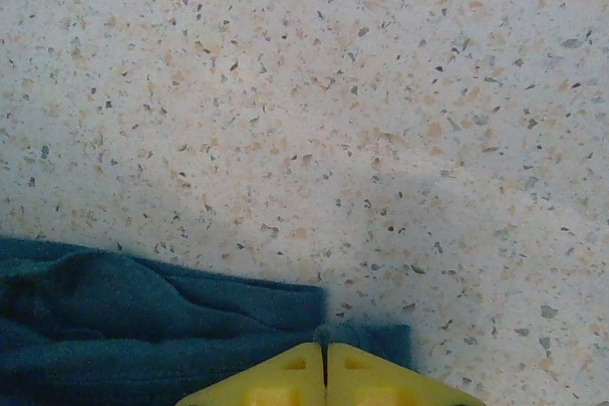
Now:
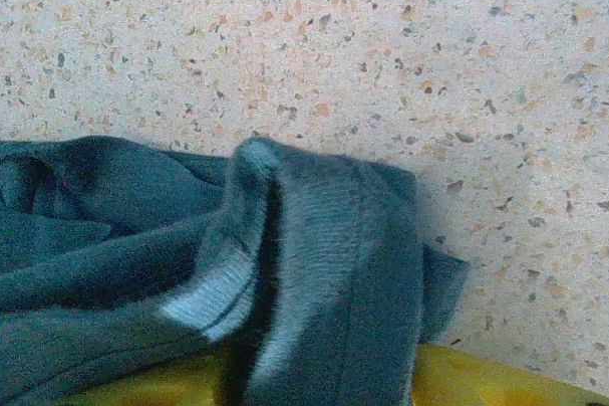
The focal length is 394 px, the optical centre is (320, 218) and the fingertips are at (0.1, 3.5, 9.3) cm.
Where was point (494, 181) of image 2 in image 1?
[439, 306]
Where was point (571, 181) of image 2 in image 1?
[496, 311]
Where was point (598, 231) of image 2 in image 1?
[514, 352]
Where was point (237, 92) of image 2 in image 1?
[224, 208]
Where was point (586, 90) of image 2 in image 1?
[508, 244]
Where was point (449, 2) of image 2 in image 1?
[410, 161]
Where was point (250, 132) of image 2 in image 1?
[234, 244]
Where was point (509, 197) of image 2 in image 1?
[450, 320]
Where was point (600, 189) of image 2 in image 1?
[516, 319]
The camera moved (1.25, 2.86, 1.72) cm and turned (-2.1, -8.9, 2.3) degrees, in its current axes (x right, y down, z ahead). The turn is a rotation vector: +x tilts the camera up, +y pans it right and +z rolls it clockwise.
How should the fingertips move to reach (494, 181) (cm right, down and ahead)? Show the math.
In image 1: (439, 306)
Lens distortion: small
Corrected for the turn = (439, 306) rotated by (2.1, 8.9, -2.3) degrees = (512, 290)
Disparity in y = 290 − 181 = 109 px
Pixels from centre = 290 − 218 = 72 px
Depth = (focal length × move down − pixels from centre × move ahead) / disparity = (394 × 2.86 − 72 × 1.72) / 109 = (1126.84 − 123.84) / 109 = 1003 / 109 = 9.2 cm
Right of the camera = (x − centre x) × depth / focal length = (494 − 320) × 9.2 / 394 = 4.1 cm
Down from the camera = (y − centre y) × depth / focal length = (181 − 218) × 9.2 / 394 = -0.9 cm
From the fingertips = (right, down, depth) − fingertips = (4.1, -0.9, 9.2) − (0.1, 3.5, 9.3) = (4.0, -4.4, -0.1) cm
Between the fingers? no
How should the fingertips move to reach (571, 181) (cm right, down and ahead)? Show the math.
In image 1: (496, 311)
Lens distortion: small
Corrected for the turn = (496, 311) rotated by (2.1, 8.9, -2.3) degrees = (577, 294)
Disparity in y = 294 − 181 = 113 px
Pixels from centre = 294 − 218 = 76 px
Depth = (focal length × move down − pixels from centre × move ahead) / disparity = (394 × 2.86 − 76 × 1.72) / 113 = (1126.84 − 130.72) / 113 = 996.12 / 113 = 8.8 cm
Right of the camera = (x − centre x) × depth / focal length = (571 − 320) × 8.8 / 394 = 5.6 cm
Down from the camera = (y − centre y) × depth / focal length = (181 − 218) × 8.8 / 394 = -0.8 cm
From the fingertips = (right, down, depth) − fingertips = (5.6, -0.8, 8.8) − (0.1, 3.5, 9.3) = (5.5, -4.3, -0.5) cm
Between the fingers? no
